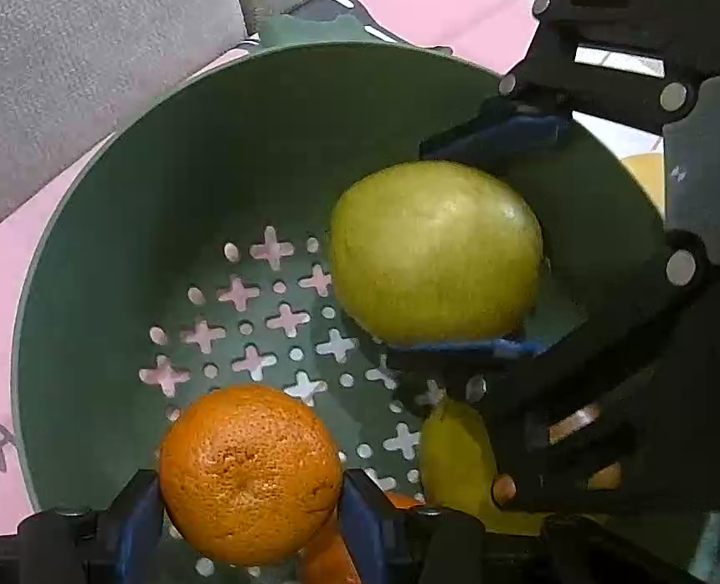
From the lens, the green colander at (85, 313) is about 163 millimeters away.
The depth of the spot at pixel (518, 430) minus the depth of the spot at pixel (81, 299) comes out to -27 millimeters.
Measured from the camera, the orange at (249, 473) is 126 millimeters away.
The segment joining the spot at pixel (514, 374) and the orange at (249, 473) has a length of 63 millimeters.
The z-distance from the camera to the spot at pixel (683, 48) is 116 millimeters.
